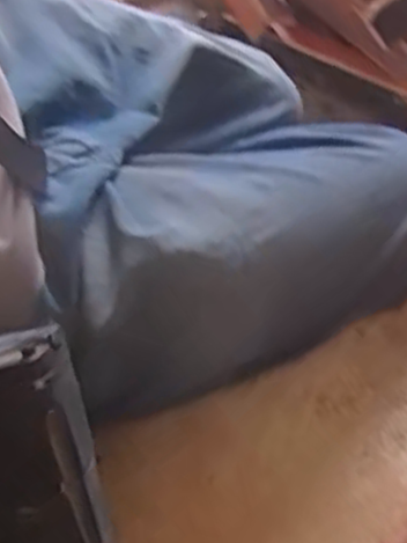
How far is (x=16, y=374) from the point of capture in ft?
1.54

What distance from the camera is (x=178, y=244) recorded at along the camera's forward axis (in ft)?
1.81

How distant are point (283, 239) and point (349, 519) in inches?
7.87

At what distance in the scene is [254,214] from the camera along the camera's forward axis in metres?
0.58

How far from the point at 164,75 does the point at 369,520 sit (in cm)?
39.4

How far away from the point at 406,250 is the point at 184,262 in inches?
6.29

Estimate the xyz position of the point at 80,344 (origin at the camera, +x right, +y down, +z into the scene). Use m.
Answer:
(-0.076, 0.046, 0.536)

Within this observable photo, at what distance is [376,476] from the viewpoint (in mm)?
586

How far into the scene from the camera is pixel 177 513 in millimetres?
588

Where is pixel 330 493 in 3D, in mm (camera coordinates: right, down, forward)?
(89, 157, 582)

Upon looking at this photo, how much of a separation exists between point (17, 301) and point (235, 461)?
0.19 m

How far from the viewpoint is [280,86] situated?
2.758 ft

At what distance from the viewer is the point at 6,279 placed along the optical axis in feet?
1.70

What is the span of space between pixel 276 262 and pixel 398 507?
0.19 meters

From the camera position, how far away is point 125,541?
58.4 centimetres

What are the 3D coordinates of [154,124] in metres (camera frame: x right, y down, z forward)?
(-0.037, -0.111, 0.700)

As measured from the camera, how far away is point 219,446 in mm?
601
